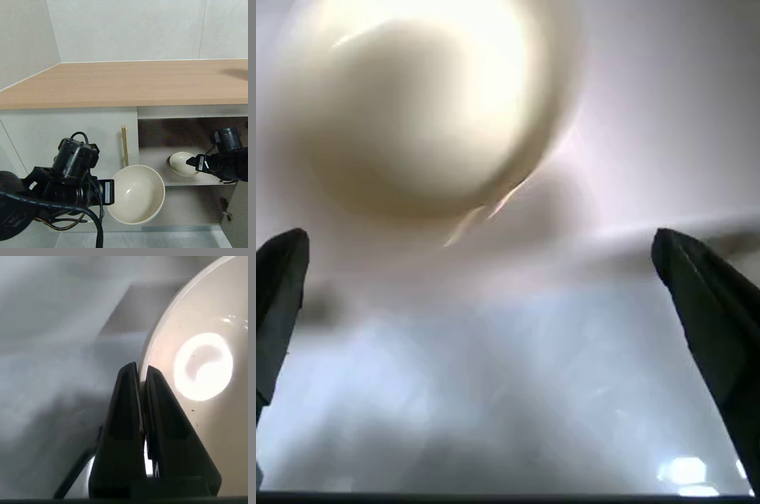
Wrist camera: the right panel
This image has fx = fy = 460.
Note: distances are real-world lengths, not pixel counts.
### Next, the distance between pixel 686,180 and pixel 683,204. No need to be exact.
13 mm.

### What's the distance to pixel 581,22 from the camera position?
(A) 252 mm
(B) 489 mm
A

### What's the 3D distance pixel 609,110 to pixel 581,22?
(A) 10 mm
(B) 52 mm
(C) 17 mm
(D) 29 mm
B

